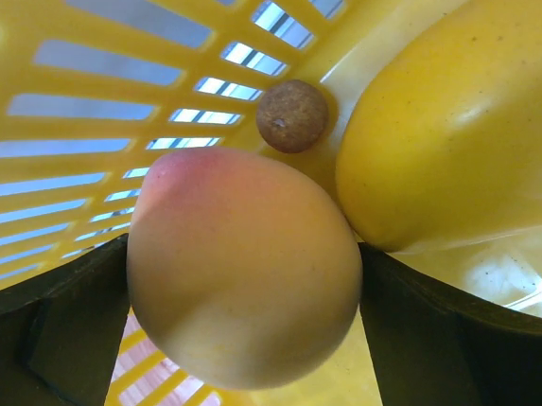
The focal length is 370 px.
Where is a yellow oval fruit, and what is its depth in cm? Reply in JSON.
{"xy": [245, 265], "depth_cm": 10.3}
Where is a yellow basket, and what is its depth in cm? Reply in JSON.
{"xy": [77, 76], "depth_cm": 8.0}
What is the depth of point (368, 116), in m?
0.096
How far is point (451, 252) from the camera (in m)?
0.141
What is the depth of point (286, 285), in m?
0.103
